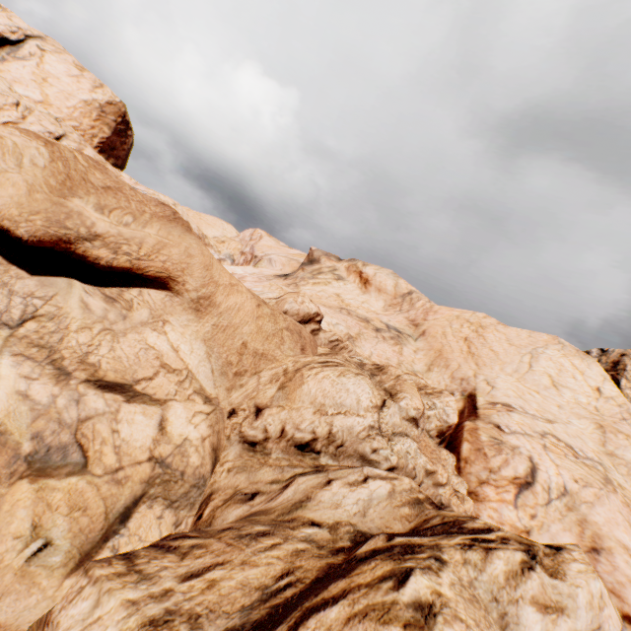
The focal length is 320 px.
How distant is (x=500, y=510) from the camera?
1254 centimetres

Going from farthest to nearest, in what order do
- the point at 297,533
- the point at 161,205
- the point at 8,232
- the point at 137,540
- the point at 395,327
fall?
the point at 395,327
the point at 161,205
the point at 8,232
the point at 137,540
the point at 297,533

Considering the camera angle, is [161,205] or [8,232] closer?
[8,232]

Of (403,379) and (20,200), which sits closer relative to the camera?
(20,200)

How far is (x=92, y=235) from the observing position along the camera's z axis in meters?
9.26

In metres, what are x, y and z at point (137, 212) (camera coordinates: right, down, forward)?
(-6.17, -3.57, 10.93)

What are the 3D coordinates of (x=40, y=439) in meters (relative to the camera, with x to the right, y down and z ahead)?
(-5.92, 2.67, 6.80)

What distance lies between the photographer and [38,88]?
5628 centimetres

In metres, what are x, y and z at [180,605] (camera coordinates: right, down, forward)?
(-1.75, 3.78, 4.11)

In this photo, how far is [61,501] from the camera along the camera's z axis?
6.64 m

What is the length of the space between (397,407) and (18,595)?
9.94 metres

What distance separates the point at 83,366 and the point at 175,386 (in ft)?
8.20

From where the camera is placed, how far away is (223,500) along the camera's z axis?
8414 millimetres

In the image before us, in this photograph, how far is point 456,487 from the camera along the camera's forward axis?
1286cm

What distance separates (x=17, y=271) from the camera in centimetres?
914

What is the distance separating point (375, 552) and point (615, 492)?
13.5 metres

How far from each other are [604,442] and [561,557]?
575 inches

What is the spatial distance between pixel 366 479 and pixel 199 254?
908 cm

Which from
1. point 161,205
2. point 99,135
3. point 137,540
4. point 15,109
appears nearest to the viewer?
point 137,540

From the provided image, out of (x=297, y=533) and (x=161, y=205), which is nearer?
(x=297, y=533)

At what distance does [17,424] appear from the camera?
673 centimetres

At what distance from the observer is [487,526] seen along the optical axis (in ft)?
17.0

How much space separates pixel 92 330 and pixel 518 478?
1614cm
